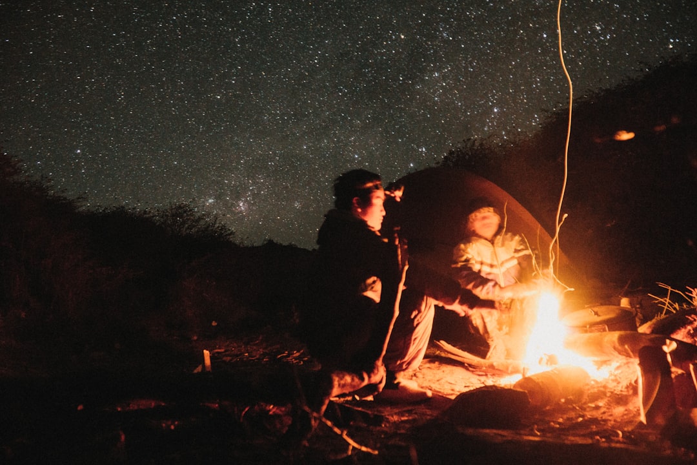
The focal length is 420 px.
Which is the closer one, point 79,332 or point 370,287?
point 370,287

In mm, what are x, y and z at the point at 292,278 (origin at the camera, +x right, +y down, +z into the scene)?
(-1636, 1352, 12258)

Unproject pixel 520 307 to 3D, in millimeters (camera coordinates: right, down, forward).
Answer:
(2168, 948, 5273)

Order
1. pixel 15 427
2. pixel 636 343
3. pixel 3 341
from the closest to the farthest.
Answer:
pixel 15 427, pixel 636 343, pixel 3 341

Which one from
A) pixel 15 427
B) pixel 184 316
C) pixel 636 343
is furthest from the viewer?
pixel 184 316

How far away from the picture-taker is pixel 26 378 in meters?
2.78

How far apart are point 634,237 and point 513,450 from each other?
745 centimetres

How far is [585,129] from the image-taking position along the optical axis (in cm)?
849

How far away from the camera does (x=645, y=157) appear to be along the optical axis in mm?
7758

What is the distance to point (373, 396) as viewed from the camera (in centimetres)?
358

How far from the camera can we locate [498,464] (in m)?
2.17

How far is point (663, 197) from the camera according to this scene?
25.0ft

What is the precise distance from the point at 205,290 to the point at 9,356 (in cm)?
454

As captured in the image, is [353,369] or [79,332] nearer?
[353,369]

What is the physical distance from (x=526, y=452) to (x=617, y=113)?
802 centimetres

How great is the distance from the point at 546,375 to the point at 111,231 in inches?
553

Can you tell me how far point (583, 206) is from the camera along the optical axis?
336 inches

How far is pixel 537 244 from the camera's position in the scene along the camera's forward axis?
7348 mm

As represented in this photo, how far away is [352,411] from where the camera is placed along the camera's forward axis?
10.1 feet

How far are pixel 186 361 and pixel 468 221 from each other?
5218 mm

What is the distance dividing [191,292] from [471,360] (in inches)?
314

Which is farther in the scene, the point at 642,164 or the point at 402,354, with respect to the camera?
the point at 642,164

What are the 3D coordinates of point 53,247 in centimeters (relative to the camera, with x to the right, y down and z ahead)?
(-656, 34, 929)
